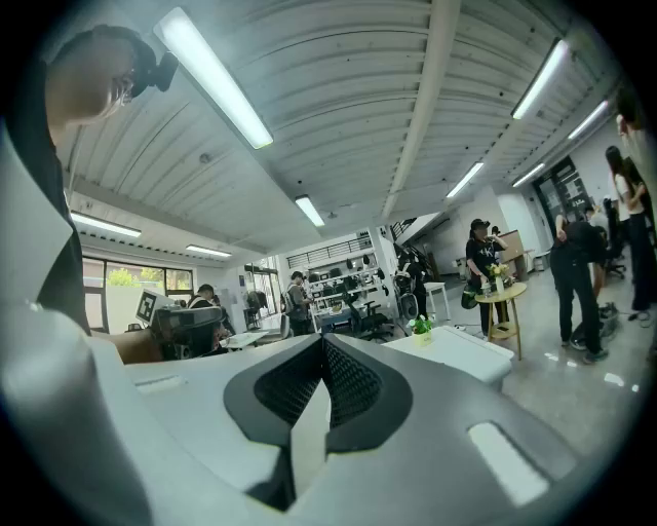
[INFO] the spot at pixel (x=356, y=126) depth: 1.46 m
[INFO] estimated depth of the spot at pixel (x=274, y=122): 1.21 m
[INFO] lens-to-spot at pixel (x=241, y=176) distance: 1.77 m
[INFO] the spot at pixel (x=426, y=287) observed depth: 2.80 m
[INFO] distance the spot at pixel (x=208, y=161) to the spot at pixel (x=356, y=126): 1.73 m
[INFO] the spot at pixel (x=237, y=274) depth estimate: 5.57 m
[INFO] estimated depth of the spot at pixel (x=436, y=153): 1.96 m
